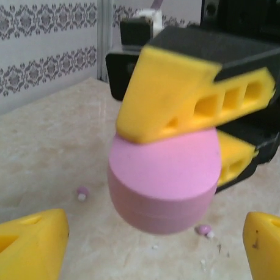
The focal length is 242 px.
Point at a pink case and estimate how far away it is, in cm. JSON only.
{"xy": [164, 182], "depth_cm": 7.3}
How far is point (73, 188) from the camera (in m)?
0.43
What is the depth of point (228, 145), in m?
0.12
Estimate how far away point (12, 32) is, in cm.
56.3
